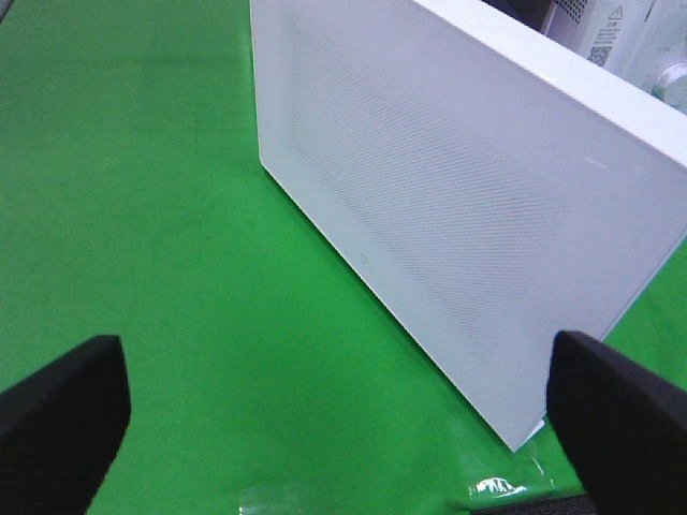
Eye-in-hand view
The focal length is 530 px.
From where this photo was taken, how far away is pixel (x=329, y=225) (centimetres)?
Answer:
around 43.9 centimetres
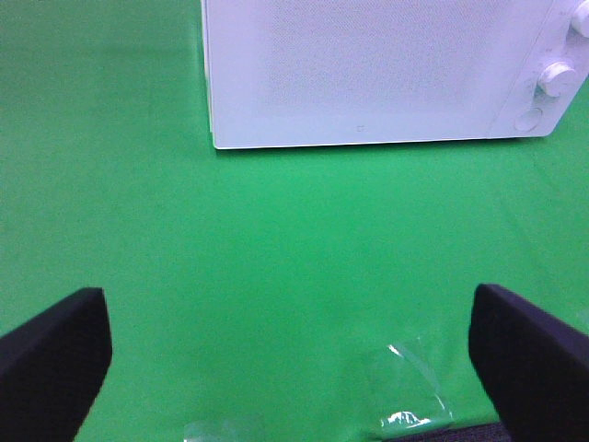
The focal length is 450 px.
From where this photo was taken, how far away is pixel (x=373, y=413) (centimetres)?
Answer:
around 35.5 centimetres
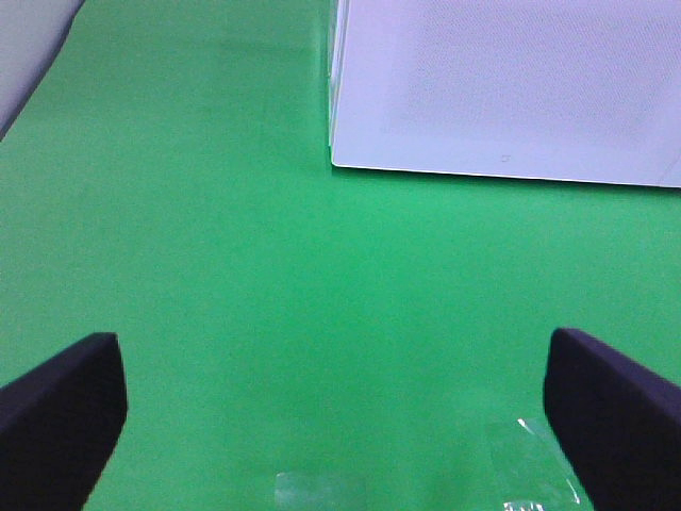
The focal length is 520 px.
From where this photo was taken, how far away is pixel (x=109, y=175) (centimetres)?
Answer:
around 50.0 centimetres
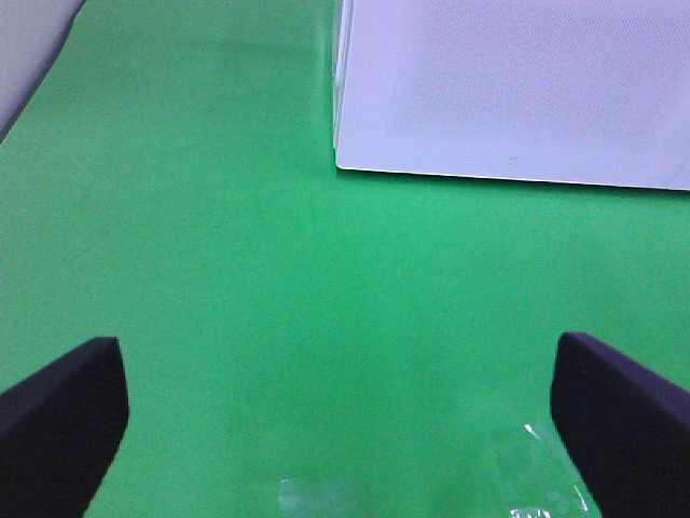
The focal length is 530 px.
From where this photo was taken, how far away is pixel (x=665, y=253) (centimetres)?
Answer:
around 46.8 centimetres
